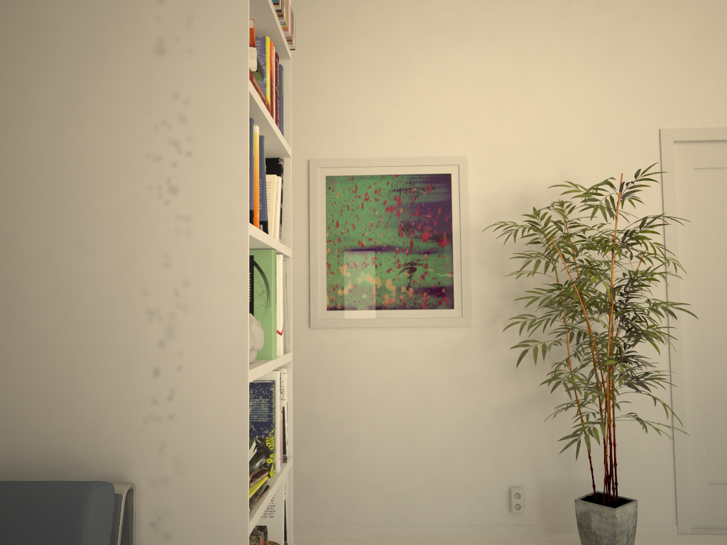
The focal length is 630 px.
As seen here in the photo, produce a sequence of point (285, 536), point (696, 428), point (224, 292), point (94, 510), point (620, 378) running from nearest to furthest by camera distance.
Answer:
point (94, 510) → point (224, 292) → point (285, 536) → point (620, 378) → point (696, 428)

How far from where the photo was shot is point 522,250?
10.6 feet

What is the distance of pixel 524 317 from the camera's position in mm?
2977

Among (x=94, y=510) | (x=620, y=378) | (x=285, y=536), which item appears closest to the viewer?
(x=94, y=510)

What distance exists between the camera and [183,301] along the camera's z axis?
1.51 meters

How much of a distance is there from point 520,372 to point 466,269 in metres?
0.59

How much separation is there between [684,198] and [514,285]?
99 cm

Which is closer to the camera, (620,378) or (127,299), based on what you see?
(127,299)

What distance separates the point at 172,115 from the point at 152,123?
0.17ft

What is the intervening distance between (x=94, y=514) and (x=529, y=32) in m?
3.02

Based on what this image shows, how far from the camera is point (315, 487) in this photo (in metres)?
3.18

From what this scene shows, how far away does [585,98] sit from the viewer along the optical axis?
327cm

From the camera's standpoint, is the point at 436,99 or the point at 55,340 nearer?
the point at 55,340

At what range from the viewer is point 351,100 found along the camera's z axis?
3.31m

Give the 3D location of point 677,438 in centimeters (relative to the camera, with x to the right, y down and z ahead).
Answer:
(156, 85, 313)

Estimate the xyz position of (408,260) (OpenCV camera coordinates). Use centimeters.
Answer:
(23, -4, 323)

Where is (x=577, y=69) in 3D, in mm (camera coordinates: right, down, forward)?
(1114, -1031, 3277)

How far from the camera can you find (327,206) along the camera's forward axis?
128 inches

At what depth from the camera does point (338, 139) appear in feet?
10.8

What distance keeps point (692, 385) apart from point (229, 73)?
2790mm

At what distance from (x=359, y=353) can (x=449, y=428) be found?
59 cm

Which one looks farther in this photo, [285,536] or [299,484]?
[299,484]

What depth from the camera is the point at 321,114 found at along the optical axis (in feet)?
10.9
